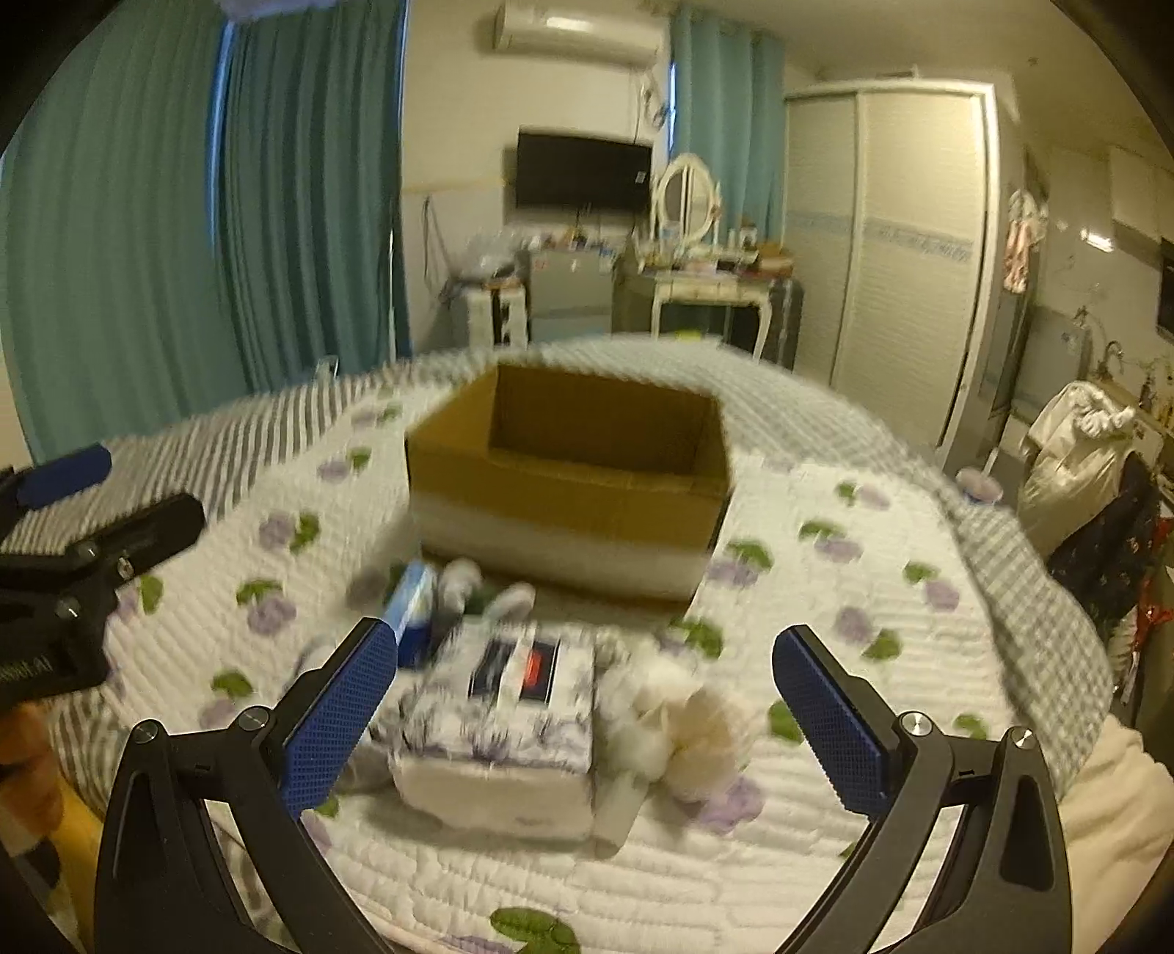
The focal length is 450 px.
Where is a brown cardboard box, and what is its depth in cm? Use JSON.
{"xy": [585, 481], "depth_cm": 27.0}
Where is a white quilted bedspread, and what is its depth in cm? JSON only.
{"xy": [837, 551], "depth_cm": 36.9}
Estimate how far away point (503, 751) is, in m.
0.155
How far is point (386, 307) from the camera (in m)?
1.951
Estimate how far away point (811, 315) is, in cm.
239.7
